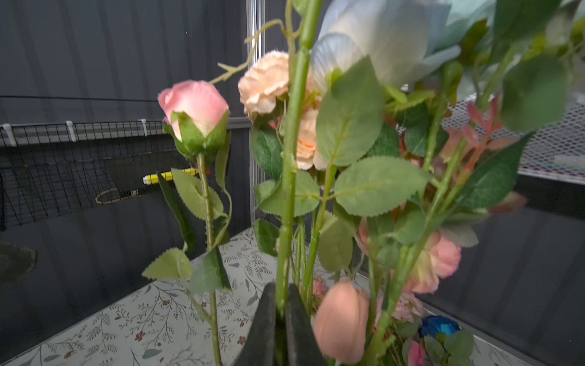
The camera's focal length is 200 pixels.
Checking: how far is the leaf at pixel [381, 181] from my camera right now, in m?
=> Approximately 0.122 meters.
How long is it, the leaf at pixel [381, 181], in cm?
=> About 4.5 centimeters.
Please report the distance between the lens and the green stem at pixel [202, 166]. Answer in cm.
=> Its depth is about 16.8 centimeters.
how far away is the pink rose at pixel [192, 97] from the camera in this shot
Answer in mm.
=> Depth: 165 millimeters.
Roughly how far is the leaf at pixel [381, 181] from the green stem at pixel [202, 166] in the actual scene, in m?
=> roughly 0.133 meters
